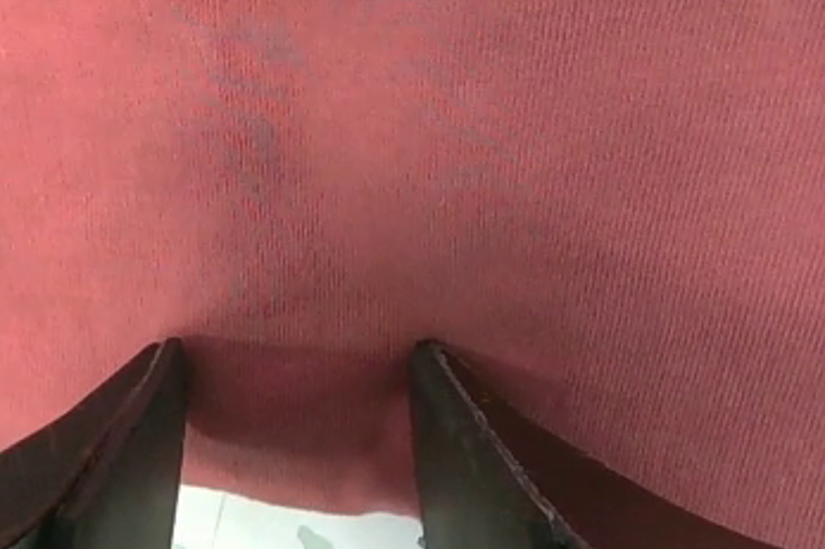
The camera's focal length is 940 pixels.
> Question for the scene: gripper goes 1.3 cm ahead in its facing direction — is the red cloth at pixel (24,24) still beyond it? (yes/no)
yes
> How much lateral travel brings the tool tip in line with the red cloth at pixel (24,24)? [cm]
Around 4.0 cm to the left.
